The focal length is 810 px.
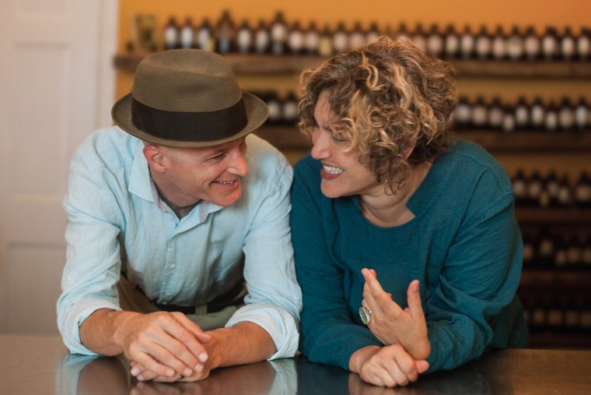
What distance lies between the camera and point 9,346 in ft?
5.74

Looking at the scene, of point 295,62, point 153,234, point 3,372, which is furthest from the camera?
point 295,62

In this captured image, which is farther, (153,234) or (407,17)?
(407,17)

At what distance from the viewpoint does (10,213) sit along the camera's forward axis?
416 cm

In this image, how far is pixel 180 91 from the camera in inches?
67.7

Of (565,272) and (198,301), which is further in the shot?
(565,272)

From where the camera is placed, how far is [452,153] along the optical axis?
1.91m

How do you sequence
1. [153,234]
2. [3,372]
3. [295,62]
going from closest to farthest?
[3,372] < [153,234] < [295,62]

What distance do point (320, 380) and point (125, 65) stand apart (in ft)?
9.27

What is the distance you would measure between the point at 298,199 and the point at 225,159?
0.28 metres

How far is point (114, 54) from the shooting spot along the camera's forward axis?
4.13m

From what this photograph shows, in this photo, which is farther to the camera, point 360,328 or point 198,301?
point 198,301

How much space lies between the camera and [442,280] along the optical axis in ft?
6.10

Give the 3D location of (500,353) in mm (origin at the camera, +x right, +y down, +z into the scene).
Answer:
(465, 353, 1844)

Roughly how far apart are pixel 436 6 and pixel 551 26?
0.62m

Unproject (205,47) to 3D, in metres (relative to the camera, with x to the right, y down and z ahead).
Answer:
(-0.46, -0.77, 4.18)

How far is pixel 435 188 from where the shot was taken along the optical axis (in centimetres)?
188

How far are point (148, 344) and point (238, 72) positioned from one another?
9.04 ft

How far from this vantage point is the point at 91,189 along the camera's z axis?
6.03 ft

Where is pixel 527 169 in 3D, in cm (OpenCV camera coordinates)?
(127, -15, 445)

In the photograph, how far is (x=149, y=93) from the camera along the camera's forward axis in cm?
174

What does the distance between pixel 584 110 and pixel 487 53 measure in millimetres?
578

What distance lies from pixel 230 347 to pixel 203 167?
1.30 ft
